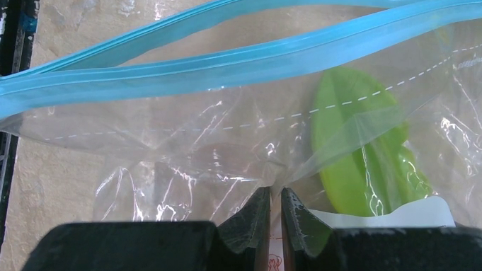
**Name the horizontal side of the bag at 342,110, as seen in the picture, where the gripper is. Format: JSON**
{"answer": "left"}

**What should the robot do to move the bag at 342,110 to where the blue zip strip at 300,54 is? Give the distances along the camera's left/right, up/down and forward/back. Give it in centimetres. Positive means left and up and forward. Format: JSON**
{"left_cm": 2.8, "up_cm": 1.6, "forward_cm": -7.9}

